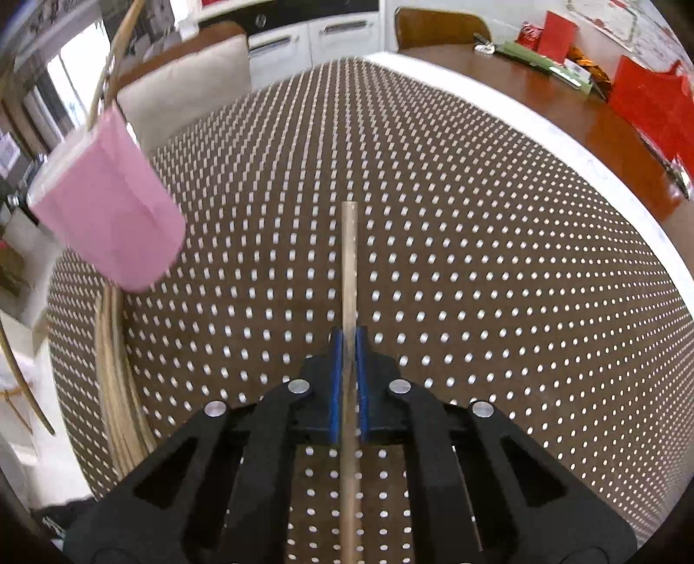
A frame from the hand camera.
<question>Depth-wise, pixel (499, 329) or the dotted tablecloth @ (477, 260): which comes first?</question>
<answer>pixel (499, 329)</answer>
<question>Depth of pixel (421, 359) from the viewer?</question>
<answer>5.2 inches</answer>
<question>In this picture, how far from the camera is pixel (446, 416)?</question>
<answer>2.4 inches</answer>
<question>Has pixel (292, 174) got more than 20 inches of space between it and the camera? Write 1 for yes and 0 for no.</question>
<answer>0</answer>
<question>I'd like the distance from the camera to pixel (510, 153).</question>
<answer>8.4 inches</answer>
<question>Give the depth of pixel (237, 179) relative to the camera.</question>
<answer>7.9 inches</answer>
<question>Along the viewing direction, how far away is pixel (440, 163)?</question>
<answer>7.9 inches</answer>
